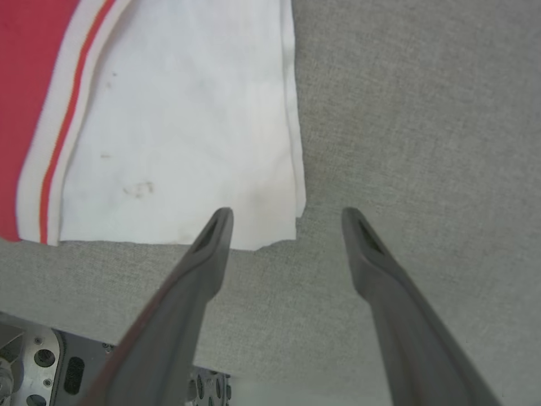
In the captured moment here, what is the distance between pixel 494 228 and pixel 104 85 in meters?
0.217

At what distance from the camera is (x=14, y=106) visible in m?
0.129

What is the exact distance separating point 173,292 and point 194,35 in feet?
0.373

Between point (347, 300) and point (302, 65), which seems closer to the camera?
point (302, 65)

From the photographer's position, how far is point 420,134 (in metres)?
0.136

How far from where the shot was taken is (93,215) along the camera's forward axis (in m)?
0.142

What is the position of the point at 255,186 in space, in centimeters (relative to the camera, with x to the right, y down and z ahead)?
(-0.7, -0.8, 13.9)

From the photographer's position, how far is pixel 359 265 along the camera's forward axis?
8.5 cm

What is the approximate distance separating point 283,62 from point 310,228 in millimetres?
83

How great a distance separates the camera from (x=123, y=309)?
156 millimetres

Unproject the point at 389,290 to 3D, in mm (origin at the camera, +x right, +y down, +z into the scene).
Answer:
(32, 24, 73)

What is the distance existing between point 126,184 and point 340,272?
4.75 inches

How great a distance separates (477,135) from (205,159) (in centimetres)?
14.2

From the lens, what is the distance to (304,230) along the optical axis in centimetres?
14.4

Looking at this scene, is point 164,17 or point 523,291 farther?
point 523,291

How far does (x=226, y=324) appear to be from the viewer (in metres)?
0.162

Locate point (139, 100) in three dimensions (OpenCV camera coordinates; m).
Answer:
(-0.061, -0.048, 0.130)

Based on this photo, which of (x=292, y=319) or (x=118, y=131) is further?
(x=292, y=319)

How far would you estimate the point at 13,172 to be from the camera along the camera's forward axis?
0.136 m

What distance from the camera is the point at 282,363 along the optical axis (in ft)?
0.549

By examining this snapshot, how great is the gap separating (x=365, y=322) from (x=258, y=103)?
13.7 centimetres
